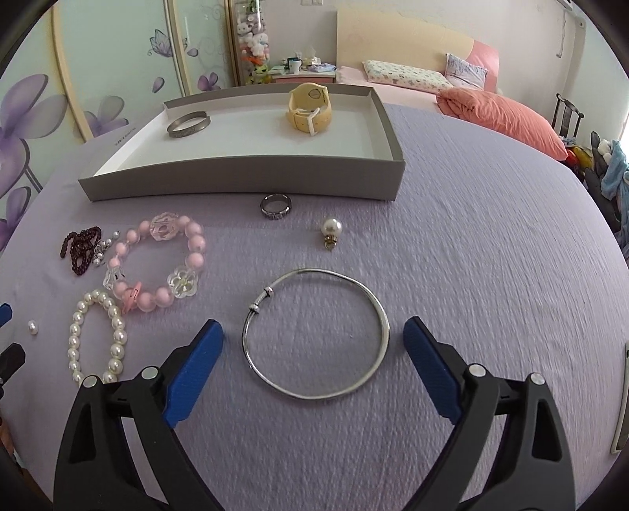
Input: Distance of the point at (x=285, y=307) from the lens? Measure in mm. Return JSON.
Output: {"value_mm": 125}
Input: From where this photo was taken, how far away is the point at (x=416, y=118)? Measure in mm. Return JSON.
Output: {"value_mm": 281}
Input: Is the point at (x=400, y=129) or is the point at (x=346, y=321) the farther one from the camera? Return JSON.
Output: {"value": "point at (x=400, y=129)"}
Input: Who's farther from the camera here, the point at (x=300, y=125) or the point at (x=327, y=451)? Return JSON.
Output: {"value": "point at (x=300, y=125)"}
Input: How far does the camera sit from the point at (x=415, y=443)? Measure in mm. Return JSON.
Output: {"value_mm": 81}
